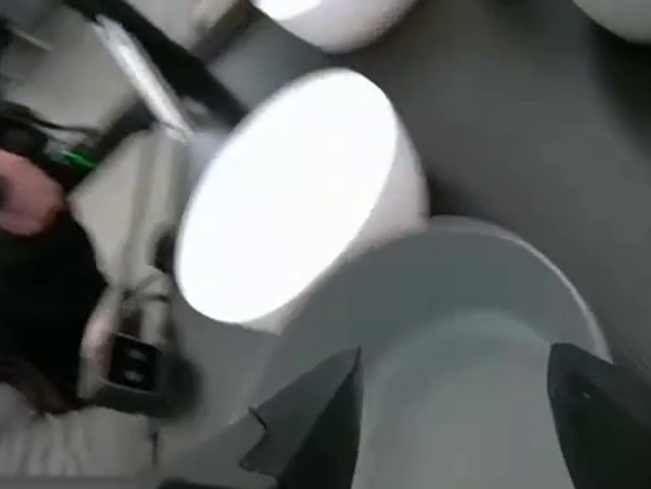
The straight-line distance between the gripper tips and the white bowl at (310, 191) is 26.9 cm.
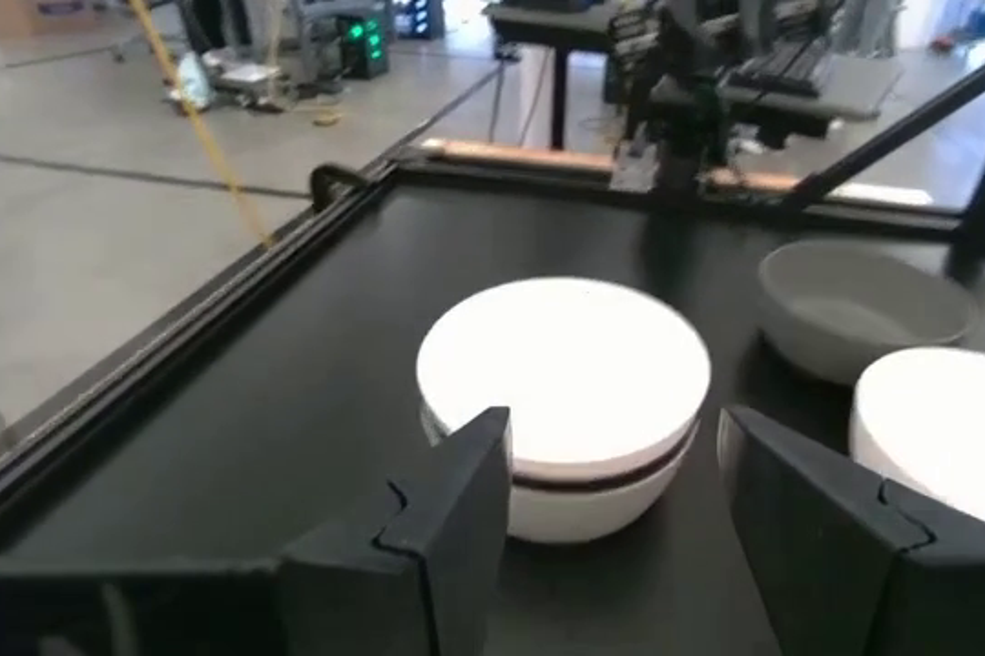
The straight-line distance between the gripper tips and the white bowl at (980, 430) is 39.3 cm.
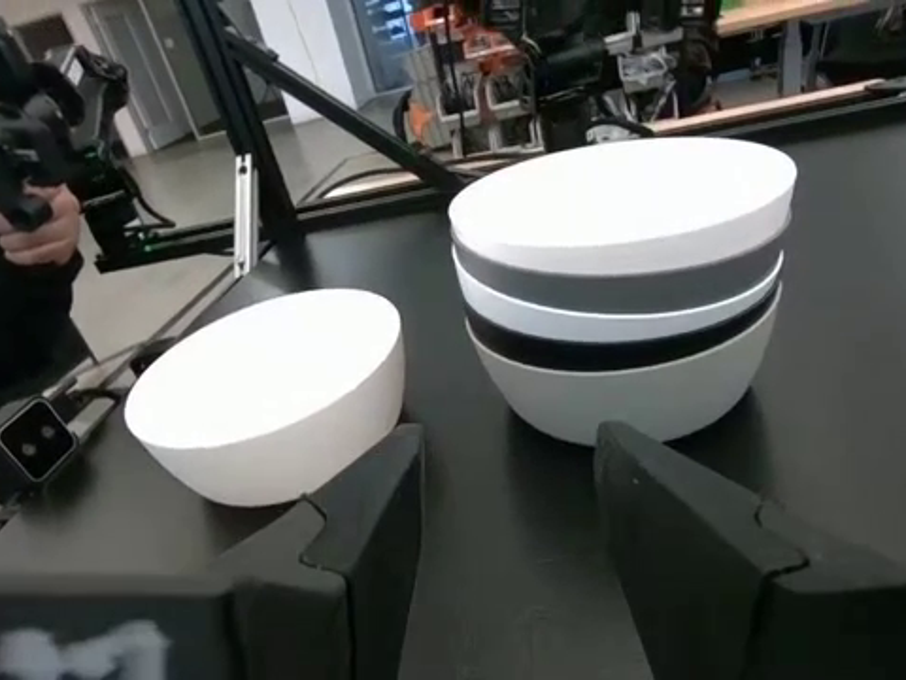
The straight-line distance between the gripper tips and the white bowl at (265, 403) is 31.8 cm.
